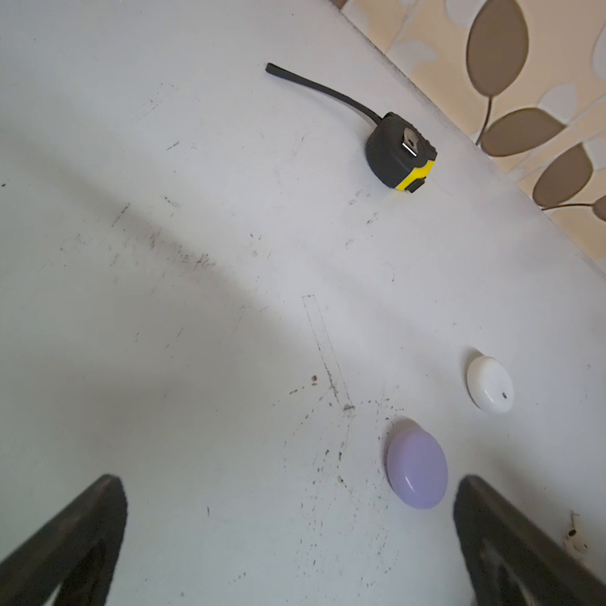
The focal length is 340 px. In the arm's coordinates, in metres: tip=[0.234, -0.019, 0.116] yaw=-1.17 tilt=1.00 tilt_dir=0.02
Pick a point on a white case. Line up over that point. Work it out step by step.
White case: at (490, 383)
Going straight down, the gripper lands at: (189, 481)
Error right in the image ≈ 0.255 m
Error up in the image ≈ 0.070 m
Image right, in the arm's axes = (cos(yaw), sin(yaw)) = (cos(-1.17), sin(-1.17)) = (0.390, -0.921)
Image up, in the arm's axes = (-sin(yaw), cos(yaw)) = (0.921, 0.390)
Move = error right * image right + error up * image up = 0.255 * (0.390, -0.921) + 0.070 * (0.921, 0.390) = (0.164, -0.208) m
Target = tip + move = (0.234, -0.019) + (0.164, -0.208) = (0.398, -0.227) m
Length of the move = sqrt(0.164^2 + (-0.208)^2) = 0.265 m
Already lined up (within 0.02 m)? 0.265 >= 0.02, so no
